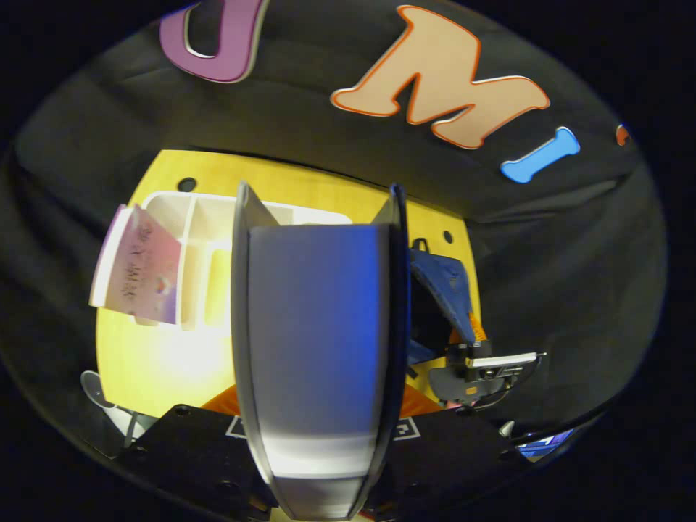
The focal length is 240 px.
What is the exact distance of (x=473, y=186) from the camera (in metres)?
0.57

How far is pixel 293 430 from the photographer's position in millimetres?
65

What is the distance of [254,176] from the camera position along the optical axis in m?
0.53

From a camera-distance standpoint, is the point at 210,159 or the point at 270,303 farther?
the point at 210,159

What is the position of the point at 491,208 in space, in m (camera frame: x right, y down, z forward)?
(0.511, -0.211, 0.691)

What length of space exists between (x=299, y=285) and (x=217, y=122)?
1.691ft

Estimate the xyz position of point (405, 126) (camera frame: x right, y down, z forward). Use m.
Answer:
(0.118, -0.293, 0.368)

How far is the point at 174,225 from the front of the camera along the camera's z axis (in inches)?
13.63

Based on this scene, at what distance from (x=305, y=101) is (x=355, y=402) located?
457mm

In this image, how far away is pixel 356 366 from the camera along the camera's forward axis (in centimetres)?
7.0

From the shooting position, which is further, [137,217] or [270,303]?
[137,217]

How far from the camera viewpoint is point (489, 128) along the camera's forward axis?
319mm

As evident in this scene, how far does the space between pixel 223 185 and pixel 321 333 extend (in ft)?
1.85

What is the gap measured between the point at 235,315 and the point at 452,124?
0.48 metres

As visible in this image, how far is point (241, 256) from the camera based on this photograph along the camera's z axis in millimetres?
69

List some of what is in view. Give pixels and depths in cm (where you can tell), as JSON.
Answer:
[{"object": "white bookshelf", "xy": [200, 254], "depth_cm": 40.8}, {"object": "schoolbag", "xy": [446, 289]}, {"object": "pink-and-white book", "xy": [137, 272], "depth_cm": 22.0}]

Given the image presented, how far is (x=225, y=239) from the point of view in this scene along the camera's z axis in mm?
440

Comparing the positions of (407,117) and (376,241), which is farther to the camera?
(407,117)
